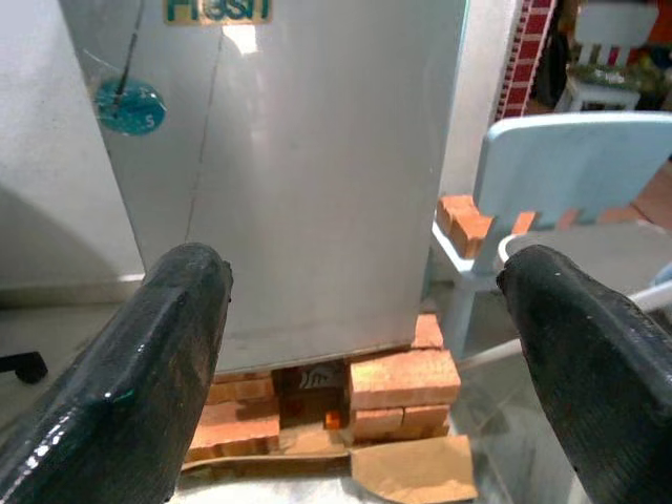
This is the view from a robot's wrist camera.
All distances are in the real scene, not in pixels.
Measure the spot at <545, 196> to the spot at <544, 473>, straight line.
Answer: roughly 56.0 cm
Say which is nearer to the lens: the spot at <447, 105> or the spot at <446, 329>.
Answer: the spot at <447, 105>
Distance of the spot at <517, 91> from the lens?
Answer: roughly 99.3 cm
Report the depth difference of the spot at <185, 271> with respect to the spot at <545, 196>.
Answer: roughly -71.1 cm
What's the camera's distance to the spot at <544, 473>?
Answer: roughly 86.4 cm
